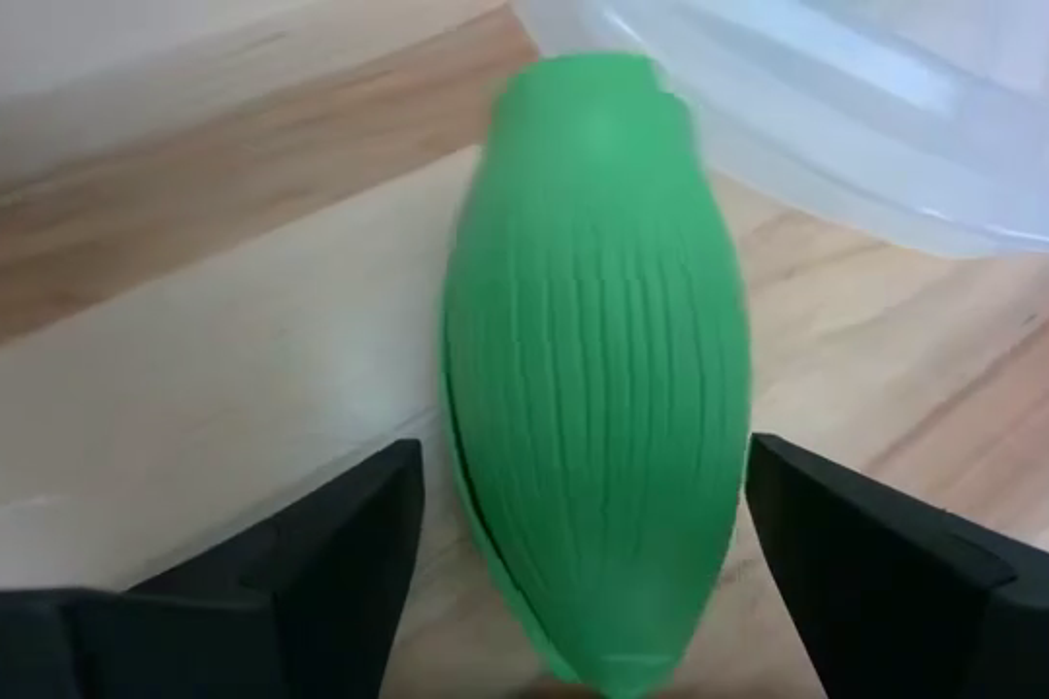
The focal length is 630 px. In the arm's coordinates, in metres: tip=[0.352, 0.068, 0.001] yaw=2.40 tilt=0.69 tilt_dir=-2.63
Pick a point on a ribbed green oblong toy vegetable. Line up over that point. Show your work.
Ribbed green oblong toy vegetable: at (593, 352)
Where the gripper would land: (583, 465)
Error right in the picture ≈ -0.007 m
Error up in the picture ≈ 0.012 m
Picture right, in the arm's axes = (cos(yaw), sin(yaw)) = (cos(2.40), sin(2.40)) = (-0.737, 0.675)
Picture up, in the arm's axes = (-sin(yaw), cos(yaw)) = (-0.675, -0.737)
Move = error right * picture right + error up * picture up = -0.007 * (-0.737, 0.675) + 0.012 * (-0.675, -0.737) = (-0.003, -0.014) m
New position = tip + move = (0.352, 0.068) + (-0.003, -0.014) = (0.349, 0.054) m
Distance to move = sqrt((-0.003)^2 + (-0.014)^2) = 0.014 m
Already lined up (within 0.02 m)? 0.014 < 0.02, so yes
